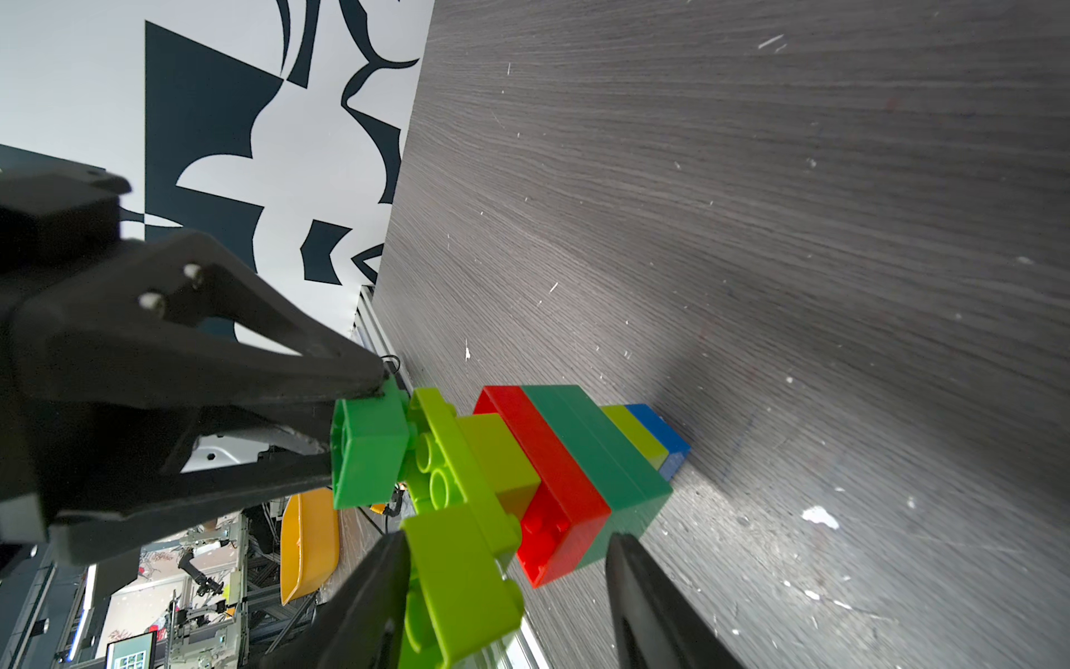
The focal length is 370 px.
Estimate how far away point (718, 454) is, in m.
0.17
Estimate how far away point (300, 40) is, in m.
0.51
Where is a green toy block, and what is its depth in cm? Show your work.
Location: (510, 475)
Edges: (477, 415), (528, 505)
Size in the image = sqrt((528 - 477)^2 + (505 - 415)^2) = 103 px
Physical size: about 3.3 cm
Distance = focal length * physical size / size in the image = 370 * 3.3 / 103 = 11.9 cm
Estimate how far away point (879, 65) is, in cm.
13.9
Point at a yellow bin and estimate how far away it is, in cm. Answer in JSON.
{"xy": [310, 519], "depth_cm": 64.0}
